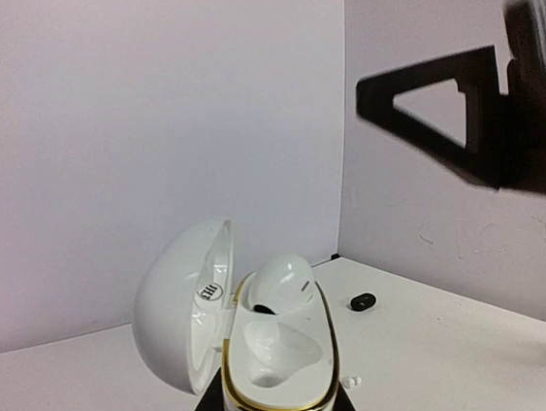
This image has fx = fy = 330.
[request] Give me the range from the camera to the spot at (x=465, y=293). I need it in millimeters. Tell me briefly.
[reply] Close to 753 millimeters.
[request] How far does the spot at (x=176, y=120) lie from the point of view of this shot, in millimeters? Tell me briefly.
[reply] Close to 637 millimeters.
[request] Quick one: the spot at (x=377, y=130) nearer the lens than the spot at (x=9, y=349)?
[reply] No
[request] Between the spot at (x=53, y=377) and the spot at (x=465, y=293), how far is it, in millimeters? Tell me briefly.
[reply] I get 934 millimeters.
